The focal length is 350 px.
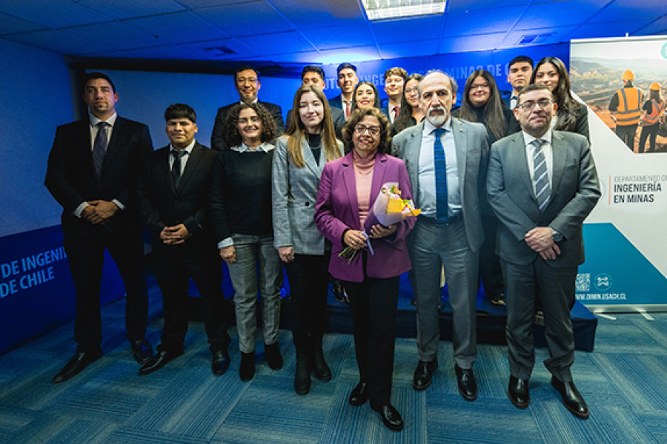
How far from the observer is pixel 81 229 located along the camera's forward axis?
251cm

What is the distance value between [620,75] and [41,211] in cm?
687

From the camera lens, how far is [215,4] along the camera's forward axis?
3604mm

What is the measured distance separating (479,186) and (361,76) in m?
4.58

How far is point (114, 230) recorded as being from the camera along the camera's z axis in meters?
2.53

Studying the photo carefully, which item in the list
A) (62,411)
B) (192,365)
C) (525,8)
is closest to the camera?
(62,411)

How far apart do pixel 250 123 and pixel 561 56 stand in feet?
18.5

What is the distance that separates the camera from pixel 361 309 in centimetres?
187

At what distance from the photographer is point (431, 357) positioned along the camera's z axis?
7.41 feet

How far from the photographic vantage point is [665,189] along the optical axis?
3.09 m

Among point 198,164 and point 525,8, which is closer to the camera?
point 198,164

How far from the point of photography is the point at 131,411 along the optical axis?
2115mm

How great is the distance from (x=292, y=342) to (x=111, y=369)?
133 centimetres

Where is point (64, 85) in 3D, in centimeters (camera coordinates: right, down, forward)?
(-397, -202, 518)

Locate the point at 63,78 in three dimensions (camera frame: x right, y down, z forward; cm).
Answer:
(-398, -212, 516)

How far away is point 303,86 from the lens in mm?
2057

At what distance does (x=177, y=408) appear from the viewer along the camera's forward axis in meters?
2.13

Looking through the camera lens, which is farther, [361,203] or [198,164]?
[198,164]

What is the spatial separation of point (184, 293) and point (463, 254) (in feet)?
6.46

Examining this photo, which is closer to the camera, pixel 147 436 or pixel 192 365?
pixel 147 436

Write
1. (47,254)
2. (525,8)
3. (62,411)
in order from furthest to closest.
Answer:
(525,8), (47,254), (62,411)

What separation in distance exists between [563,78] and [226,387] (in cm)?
309

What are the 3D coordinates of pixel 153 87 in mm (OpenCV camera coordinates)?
(-2943, -2194, 5715)
